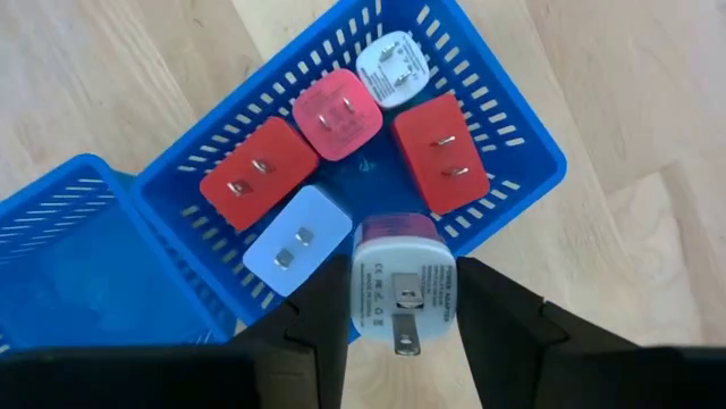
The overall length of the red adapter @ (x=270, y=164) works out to 5 cm.
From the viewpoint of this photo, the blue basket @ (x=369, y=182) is 21 cm away.
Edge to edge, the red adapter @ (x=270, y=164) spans 3 cm.
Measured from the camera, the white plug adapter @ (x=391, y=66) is 16 cm away.
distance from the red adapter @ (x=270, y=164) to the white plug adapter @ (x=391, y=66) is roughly 7 cm
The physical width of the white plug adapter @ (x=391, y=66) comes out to 3 cm.
